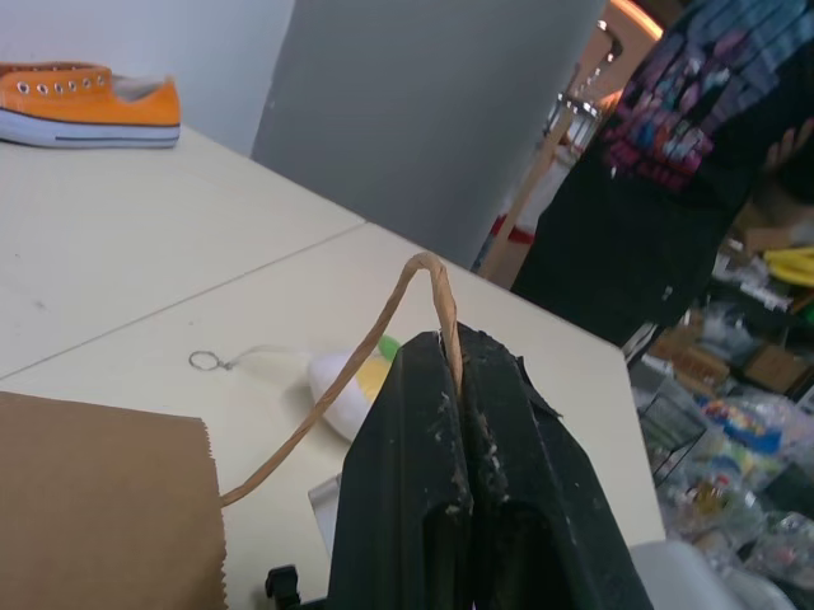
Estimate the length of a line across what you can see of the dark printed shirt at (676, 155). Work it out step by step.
Real size ≈ 27.4 cm
Edge pixels: (611, 109), (743, 204)
Apparent size = √((743 - 611)² + (204 - 109)²) = 163 px
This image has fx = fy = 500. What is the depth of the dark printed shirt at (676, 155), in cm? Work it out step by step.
Distance = focal length · real size / apparent size = 500 · 27.4 / 163 = 84.0 cm
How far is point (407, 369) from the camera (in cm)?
7.4
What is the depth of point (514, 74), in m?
0.90
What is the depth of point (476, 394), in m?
0.07
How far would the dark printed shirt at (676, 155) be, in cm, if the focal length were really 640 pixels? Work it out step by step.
Distance = focal length · real size / apparent size = 640 · 27.4 / 163 = 107.6 cm
